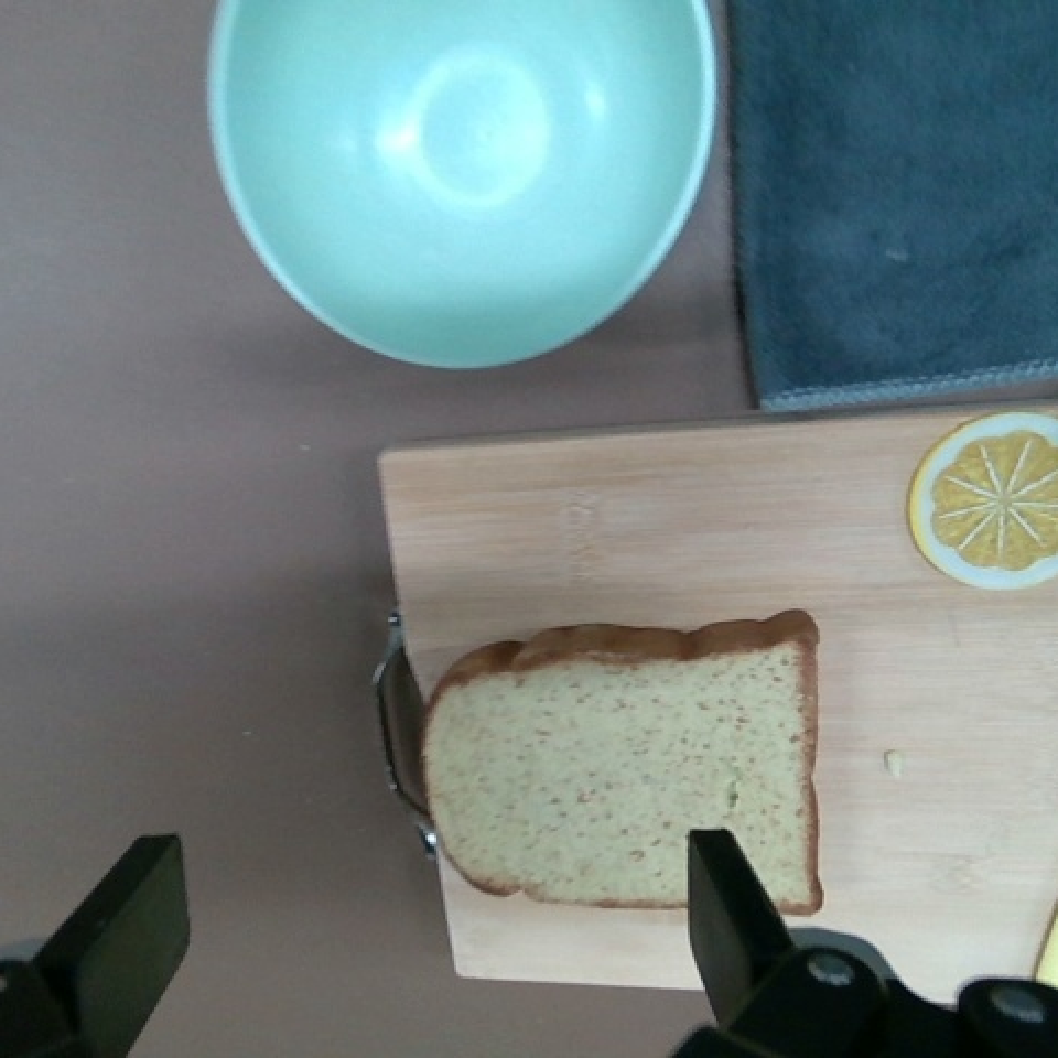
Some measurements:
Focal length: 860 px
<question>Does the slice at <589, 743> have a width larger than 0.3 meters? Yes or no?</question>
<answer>No.</answer>
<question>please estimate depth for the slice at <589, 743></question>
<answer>Approximately 30.7 centimeters.</answer>
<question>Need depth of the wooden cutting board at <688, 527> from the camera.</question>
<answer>Approximately 29.2 centimeters.</answer>
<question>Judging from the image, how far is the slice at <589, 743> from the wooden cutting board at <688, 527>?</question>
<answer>Approximately 8.5 centimeters.</answer>
